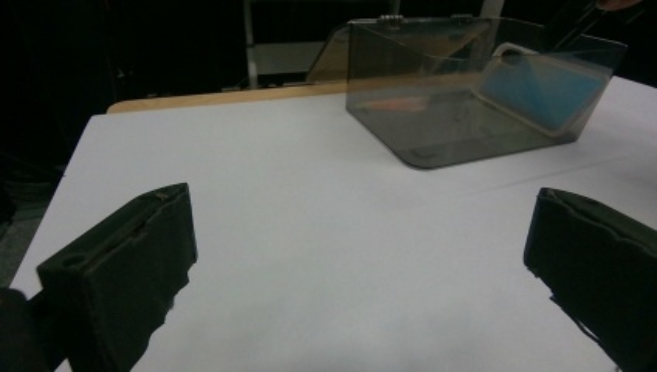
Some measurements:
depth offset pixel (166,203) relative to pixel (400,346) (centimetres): -9.0
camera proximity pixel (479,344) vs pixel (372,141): pixel (479,344)
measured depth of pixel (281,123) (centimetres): 37.6
